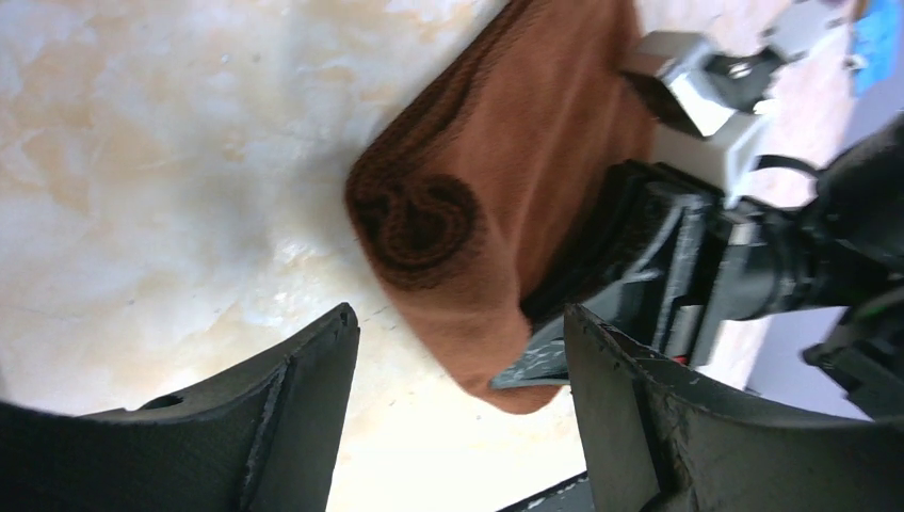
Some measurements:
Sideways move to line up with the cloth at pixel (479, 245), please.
7 mm right.
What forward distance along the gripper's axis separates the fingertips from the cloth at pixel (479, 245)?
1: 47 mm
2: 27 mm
2
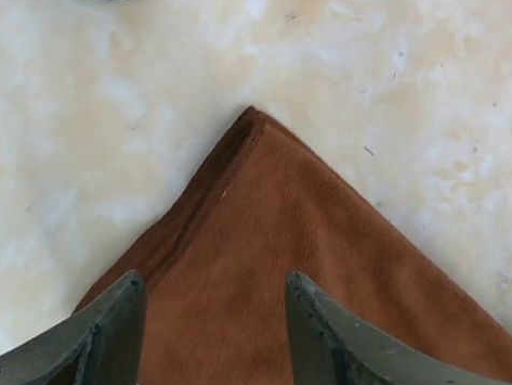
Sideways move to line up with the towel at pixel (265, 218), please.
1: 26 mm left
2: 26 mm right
2
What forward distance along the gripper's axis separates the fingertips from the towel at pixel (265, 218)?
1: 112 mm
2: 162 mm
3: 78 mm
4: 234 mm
3
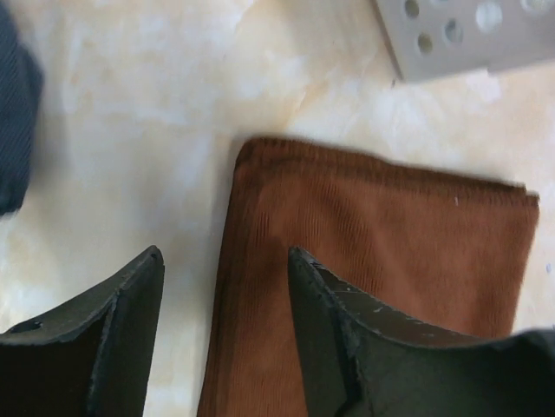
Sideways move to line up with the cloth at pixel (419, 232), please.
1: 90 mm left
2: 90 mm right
2
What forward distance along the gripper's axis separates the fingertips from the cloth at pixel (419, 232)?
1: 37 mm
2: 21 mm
2
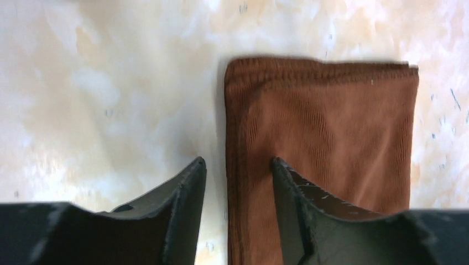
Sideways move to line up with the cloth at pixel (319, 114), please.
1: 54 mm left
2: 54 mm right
2
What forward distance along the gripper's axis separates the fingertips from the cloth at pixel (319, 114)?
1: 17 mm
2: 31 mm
2
